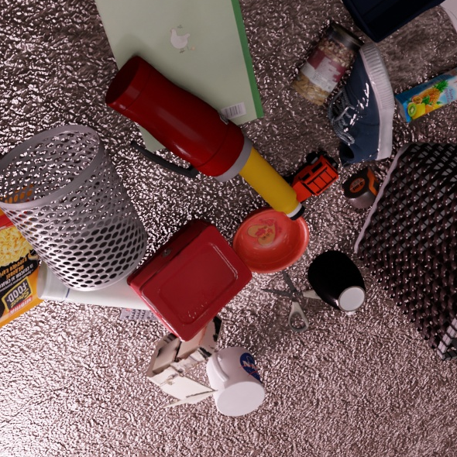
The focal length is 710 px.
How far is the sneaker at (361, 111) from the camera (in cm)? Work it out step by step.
Edge pixels: (365, 44), (383, 159)
True span parallel to the image plane ≈ 16.9 cm
Apparent span = √((383 - 365)² + (159 - 44)²) = 116 px
Distance = focal length × true span / apparent span = 710 × 16.9 / 116 = 103.4 cm
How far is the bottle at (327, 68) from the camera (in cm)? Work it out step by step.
Edge pixels: (349, 31), (304, 98)
True span parallel to the image plane ≈ 11.4 cm
Apparent span = √((349 - 304)² + (98 - 31)²) = 81 px
Distance = focal length × true span / apparent span = 710 × 11.4 / 81 = 99.9 cm
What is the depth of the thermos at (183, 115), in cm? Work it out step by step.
Edge pixels: (115, 75), (243, 164)
True span parallel to the image plane ≈ 21.3 cm
Apparent span = √((243 - 115)² + (164 - 75)²) = 156 px
Distance = focal length × true span / apparent span = 710 × 21.3 / 156 = 96.9 cm
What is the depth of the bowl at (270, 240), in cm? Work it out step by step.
Edge pixels: (232, 241), (308, 241)
True span parallel to the image plane ≈ 12.5 cm
Apparent span = 308 - 232 = 76 px
Distance = focal length × true span / apparent span = 710 × 12.5 / 76 = 116.8 cm
